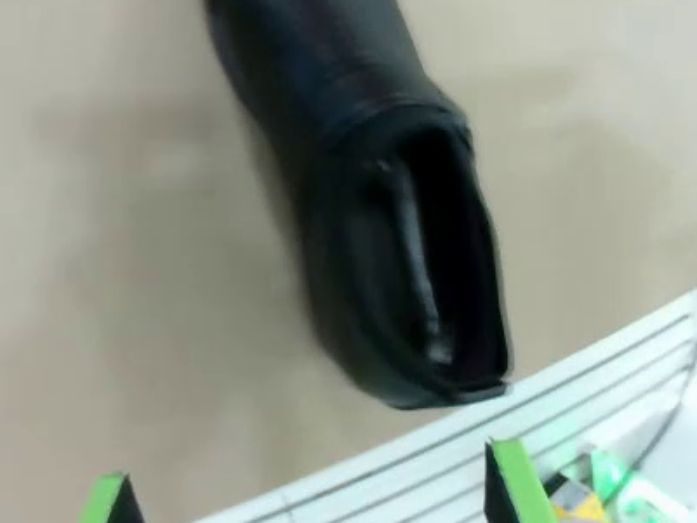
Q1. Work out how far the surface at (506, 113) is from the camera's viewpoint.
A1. Roughly 340 mm.

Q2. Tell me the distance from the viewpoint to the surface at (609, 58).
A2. Roughly 368 mm.

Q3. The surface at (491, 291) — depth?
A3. Roughly 244 mm.

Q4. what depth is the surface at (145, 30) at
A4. Roughly 261 mm.

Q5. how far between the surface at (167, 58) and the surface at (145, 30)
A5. Roughly 17 mm.

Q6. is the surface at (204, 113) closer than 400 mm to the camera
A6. Yes.

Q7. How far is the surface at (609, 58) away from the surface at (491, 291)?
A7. Roughly 218 mm.

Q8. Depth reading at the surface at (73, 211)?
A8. Roughly 259 mm.

